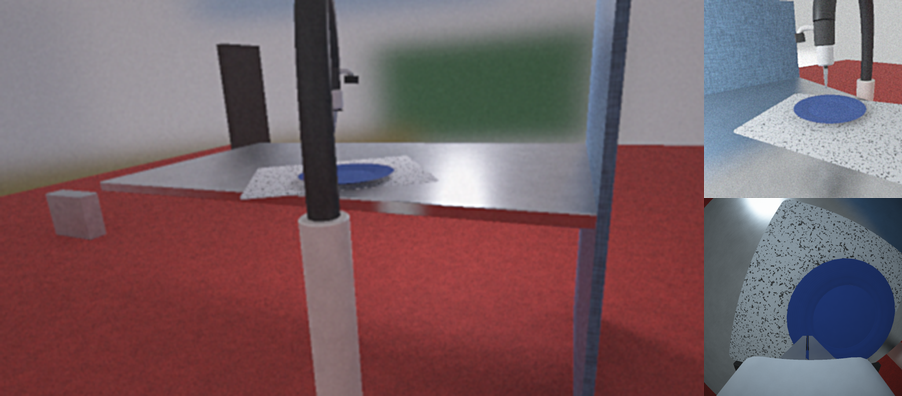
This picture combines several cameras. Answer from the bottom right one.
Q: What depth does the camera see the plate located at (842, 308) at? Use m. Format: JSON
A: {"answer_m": 0.234}
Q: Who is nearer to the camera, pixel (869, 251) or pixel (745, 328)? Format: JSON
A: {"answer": "pixel (869, 251)"}
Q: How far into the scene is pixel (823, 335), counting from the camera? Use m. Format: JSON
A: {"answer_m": 0.243}
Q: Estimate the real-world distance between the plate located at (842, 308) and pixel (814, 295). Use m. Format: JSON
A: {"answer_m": 0.068}
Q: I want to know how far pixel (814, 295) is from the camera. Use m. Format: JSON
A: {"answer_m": 0.230}
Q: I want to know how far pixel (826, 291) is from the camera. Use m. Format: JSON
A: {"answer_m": 0.231}
